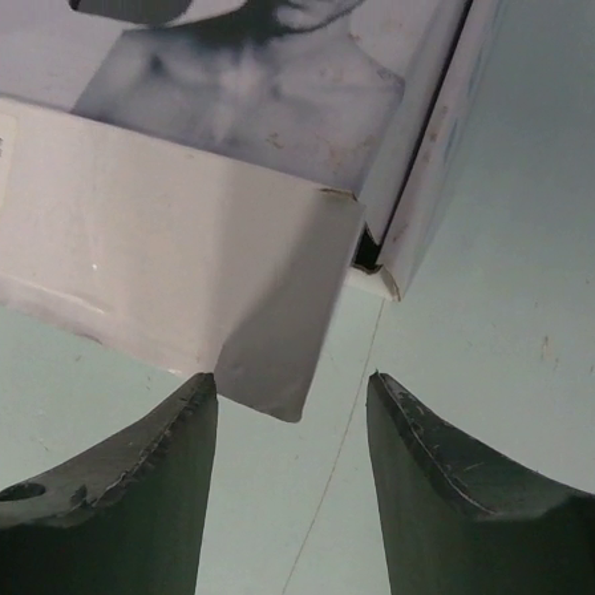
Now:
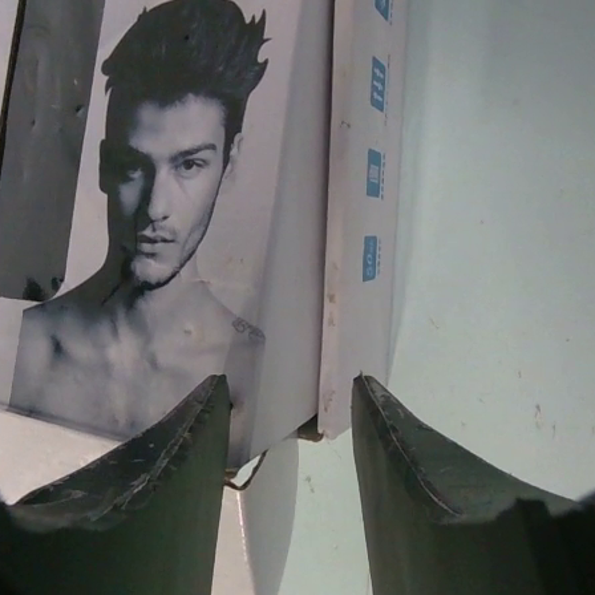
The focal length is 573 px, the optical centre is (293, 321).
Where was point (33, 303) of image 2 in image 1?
[138, 26]
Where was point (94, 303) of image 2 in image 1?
[218, 35]
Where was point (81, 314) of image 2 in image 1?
[198, 42]
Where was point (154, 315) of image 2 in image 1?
[288, 54]
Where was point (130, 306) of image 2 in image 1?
[261, 43]
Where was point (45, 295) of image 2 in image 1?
[156, 21]
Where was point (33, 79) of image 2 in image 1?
out of view
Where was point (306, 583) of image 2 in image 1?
[250, 490]
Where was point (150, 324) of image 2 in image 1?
[282, 60]
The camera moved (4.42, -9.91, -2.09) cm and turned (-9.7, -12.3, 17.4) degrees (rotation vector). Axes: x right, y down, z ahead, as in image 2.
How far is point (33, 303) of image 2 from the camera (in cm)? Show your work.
Same point in image 1: (138, 26)
Lens distortion: small
Without the rotation = (138, 26) rotated by (9.7, 12.3, -17.4) degrees = (156, -41)
Shift in y = -41 − 303 = -344 px
Pixels from centre = -41 − 321 = -362 px
Depth = (focal length × move down − pixels from centre × move ahead) / shift = (573 × (-9.91) − (-362) × (-2.09)) / (-344) = (-5678.43 − 756.58) / (-344) = -6435.01 / (-344) = 18.7 cm
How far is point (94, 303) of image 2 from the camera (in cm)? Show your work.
Same point in image 1: (218, 35)
Lens distortion: small
Without the rotation = (218, 35) rotated by (9.7, 12.3, -17.4) degrees = (234, -68)
Shift in y = -68 − 303 = -371 px
Pixels from centre = -68 − 321 = -389 px
Depth = (focal length × move down − pixels from centre × move ahead) / shift = (573 × (-9.91) − (-389) × (-2.09)) / (-371) = (-5678.43 − 813.01) / (-371) = -6491.44 / (-371) = 17.5 cm
